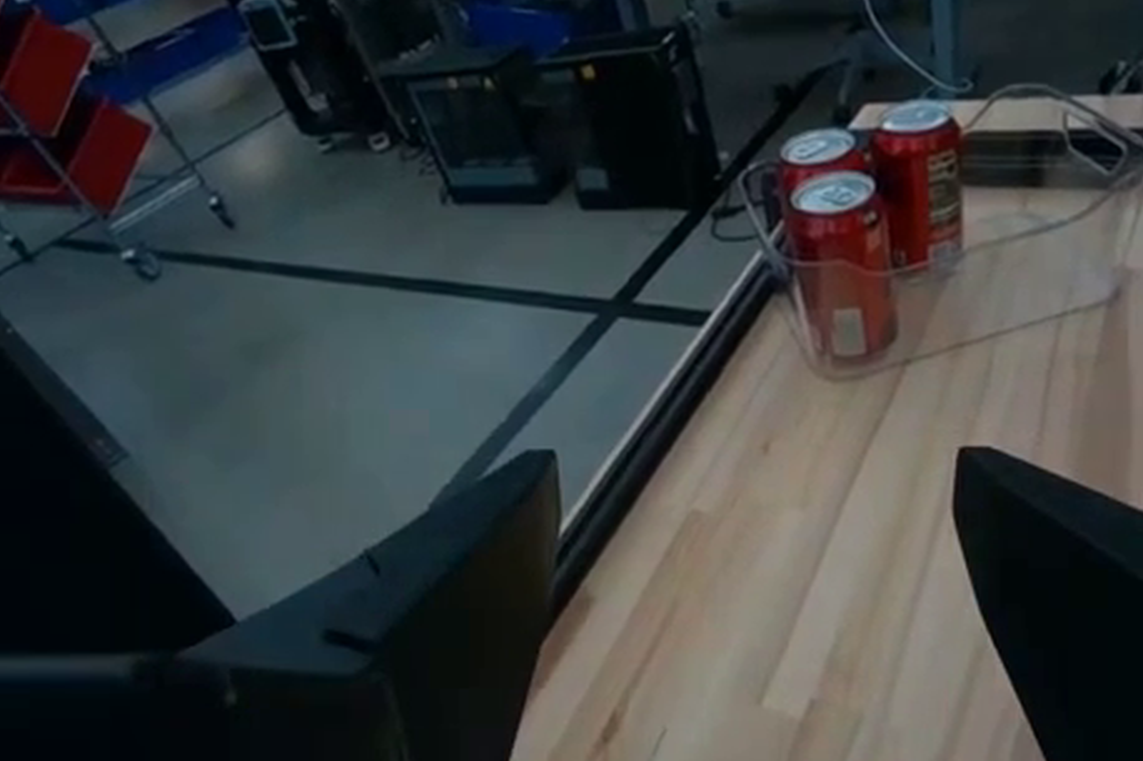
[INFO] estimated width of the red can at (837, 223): 63 millimetres
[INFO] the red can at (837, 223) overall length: 125 millimetres
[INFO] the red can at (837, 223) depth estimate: 512 millimetres
